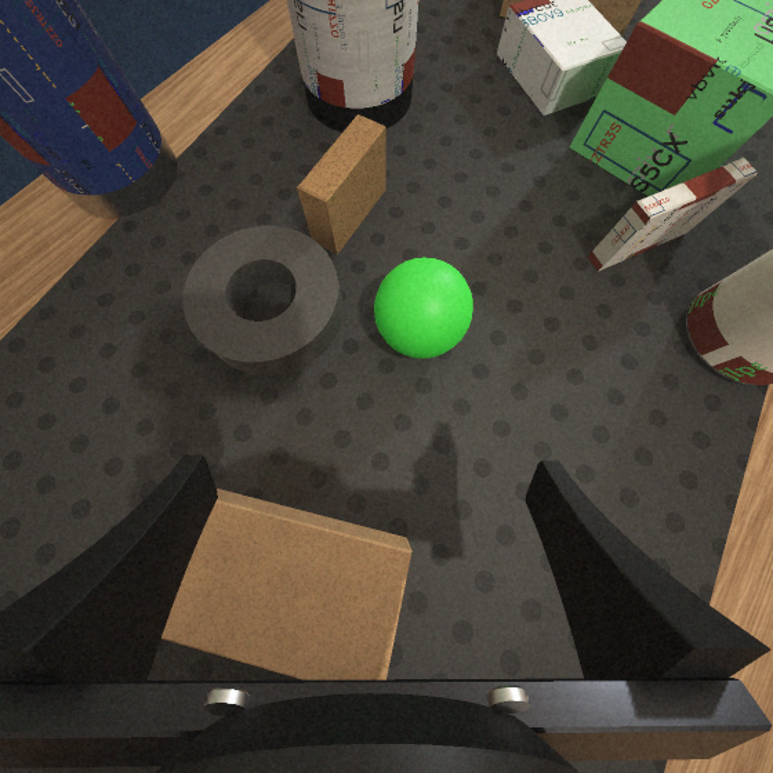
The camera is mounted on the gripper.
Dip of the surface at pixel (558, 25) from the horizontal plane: 0°
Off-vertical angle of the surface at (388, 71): 0°
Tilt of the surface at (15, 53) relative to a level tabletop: 90°
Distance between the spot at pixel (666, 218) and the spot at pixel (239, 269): 19 cm
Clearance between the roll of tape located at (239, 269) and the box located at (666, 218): 13 cm
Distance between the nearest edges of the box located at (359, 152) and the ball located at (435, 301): 4 cm
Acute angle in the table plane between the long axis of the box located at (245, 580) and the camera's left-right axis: 14°
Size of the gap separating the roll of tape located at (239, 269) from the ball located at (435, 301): 2 cm
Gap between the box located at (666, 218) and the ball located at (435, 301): 8 cm
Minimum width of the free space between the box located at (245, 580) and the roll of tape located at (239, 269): 5 cm
